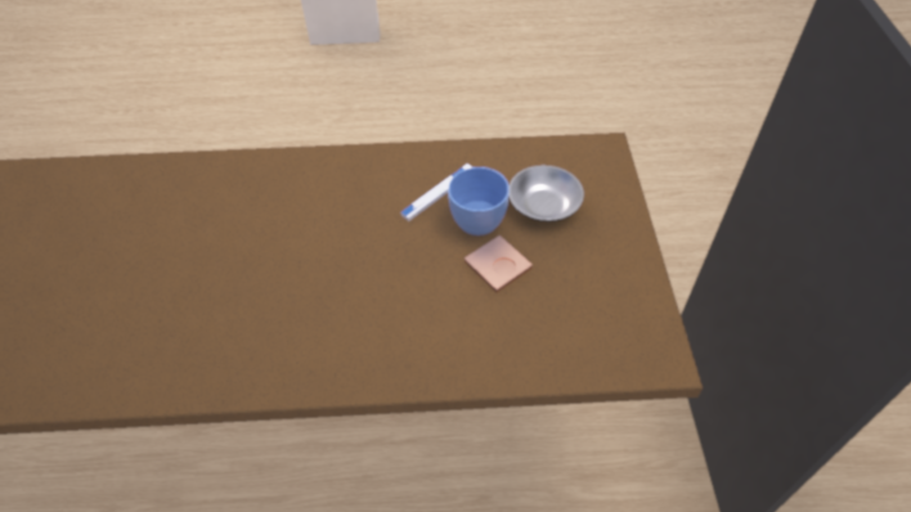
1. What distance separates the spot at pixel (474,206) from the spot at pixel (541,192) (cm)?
11.6
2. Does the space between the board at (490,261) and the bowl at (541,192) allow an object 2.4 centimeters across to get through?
Yes
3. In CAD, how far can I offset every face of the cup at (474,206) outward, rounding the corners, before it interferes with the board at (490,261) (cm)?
1.5
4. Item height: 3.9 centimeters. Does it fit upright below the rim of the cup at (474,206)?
Yes
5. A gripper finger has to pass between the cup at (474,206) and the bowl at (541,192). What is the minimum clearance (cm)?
1.0
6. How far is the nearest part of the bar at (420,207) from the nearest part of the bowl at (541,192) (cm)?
8.1
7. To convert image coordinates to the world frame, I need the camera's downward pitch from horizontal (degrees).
52
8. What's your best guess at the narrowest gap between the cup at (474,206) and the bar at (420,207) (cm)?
4.0
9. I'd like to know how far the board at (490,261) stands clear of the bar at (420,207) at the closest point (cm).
12.3
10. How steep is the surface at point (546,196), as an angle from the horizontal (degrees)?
1
